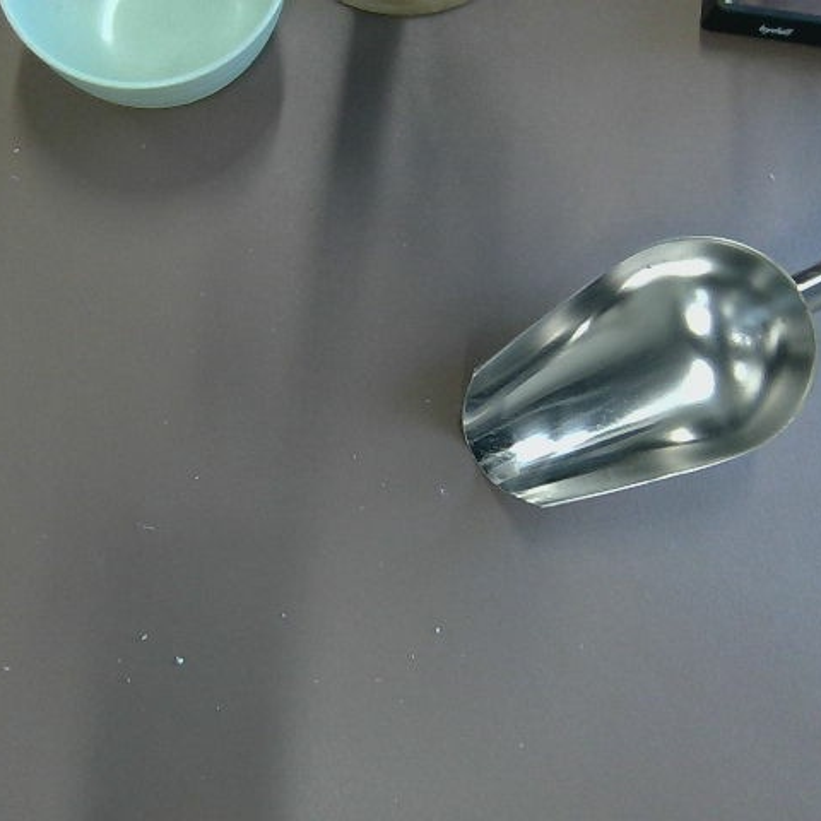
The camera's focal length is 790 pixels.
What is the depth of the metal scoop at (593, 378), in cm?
32.8
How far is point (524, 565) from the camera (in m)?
0.360
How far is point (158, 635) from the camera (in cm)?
36.0
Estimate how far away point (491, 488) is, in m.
0.366
